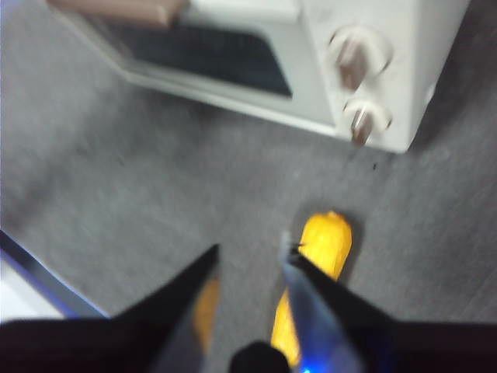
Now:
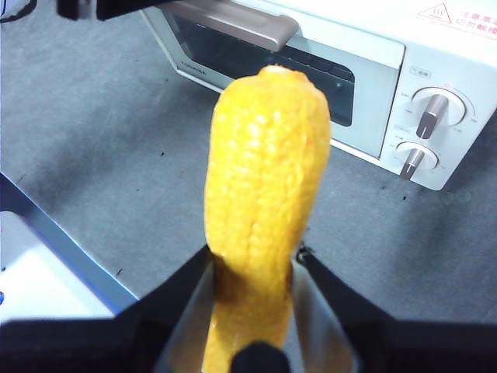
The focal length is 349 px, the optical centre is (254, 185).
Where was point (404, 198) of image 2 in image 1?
[374, 167]
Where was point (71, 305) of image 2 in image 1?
hidden
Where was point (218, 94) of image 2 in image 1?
[171, 90]
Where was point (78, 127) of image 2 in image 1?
[42, 151]
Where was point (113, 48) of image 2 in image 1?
[68, 64]
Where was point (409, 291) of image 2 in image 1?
[390, 270]
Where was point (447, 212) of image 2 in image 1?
[424, 174]
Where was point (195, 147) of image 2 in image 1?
[153, 150]
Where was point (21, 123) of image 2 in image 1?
out of view
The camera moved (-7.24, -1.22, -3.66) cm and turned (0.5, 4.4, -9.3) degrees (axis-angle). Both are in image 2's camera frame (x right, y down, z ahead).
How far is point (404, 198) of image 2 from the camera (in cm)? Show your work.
Match in image 1: (374, 167)
Lens distortion: small
Without the rotation = (374, 167) rotated by (-0.5, -4.4, 9.3) degrees = (346, 187)
Parallax in x = 346 - 404 = -58 px
Pixels from centre = 346 - 254 = 92 px
Depth = (focal length × move right - pixels from centre × move ahead) / parallax = (349 × (-7.24) - 92 × (-3.66)) / (-58) = (-2526.76 - (-336.72)) / (-58) = -2190.04 / (-58) = 37.8 cm
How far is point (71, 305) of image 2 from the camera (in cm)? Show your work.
Match in image 1: hidden, so can't triangulate
Depth by eye ≈ 41.4 cm
